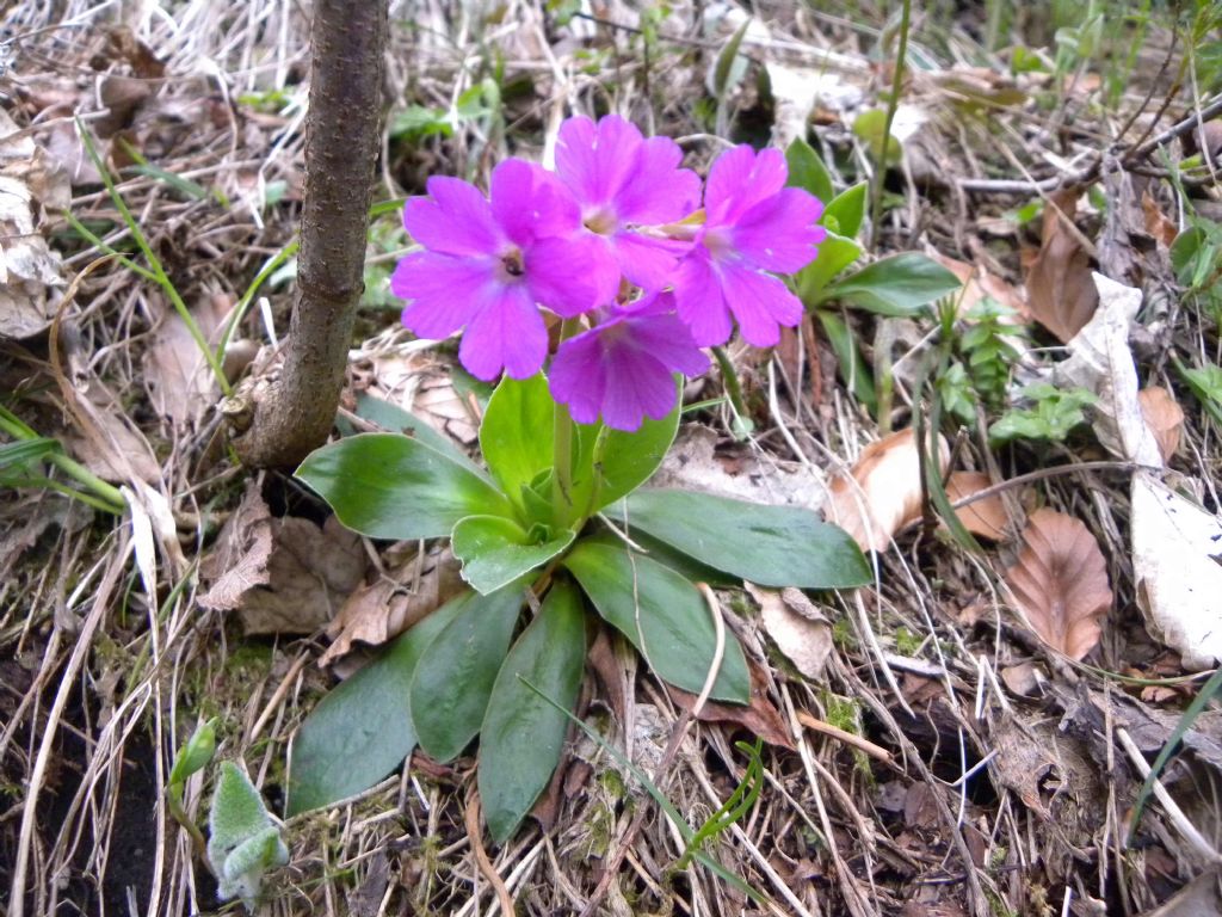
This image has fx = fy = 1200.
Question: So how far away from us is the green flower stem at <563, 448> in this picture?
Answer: about 21 centimeters

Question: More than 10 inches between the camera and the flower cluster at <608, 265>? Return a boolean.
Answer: false

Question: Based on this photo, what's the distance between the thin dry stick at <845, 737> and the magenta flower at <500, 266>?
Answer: about 10 centimeters

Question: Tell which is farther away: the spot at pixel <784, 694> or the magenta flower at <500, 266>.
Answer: the spot at pixel <784, 694>

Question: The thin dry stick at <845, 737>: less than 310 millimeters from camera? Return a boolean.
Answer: true

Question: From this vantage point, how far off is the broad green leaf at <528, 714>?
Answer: about 21 centimeters

